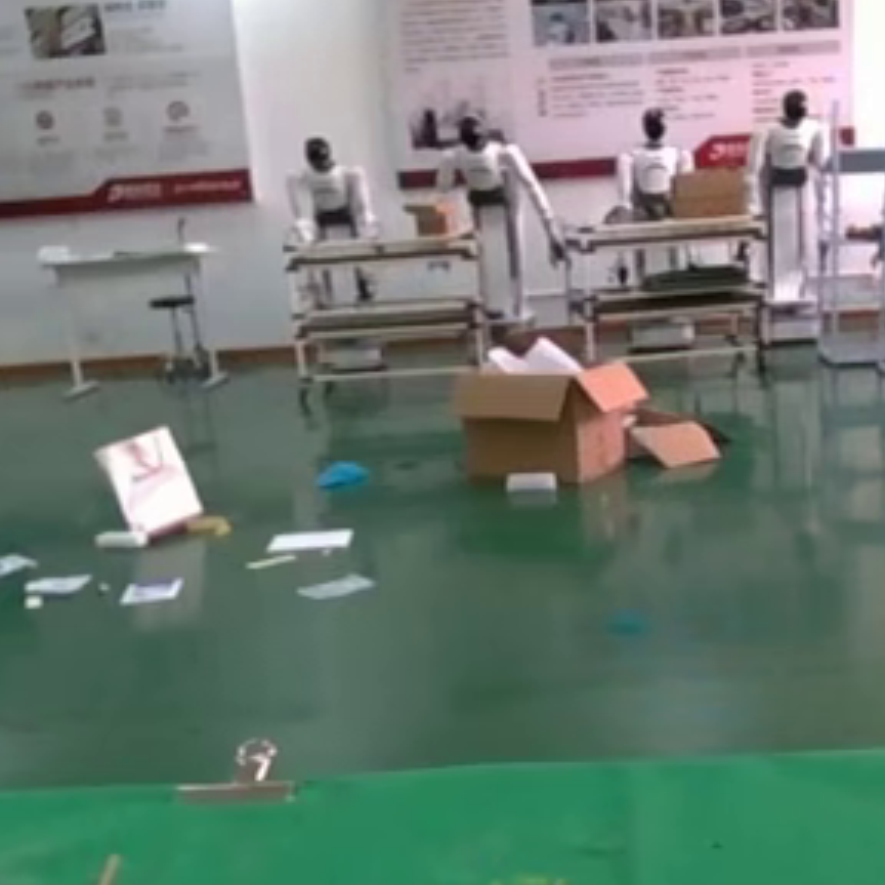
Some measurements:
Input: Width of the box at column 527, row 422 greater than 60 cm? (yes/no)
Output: no
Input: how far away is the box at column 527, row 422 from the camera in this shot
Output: about 441 cm
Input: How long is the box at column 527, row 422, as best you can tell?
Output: about 61 cm
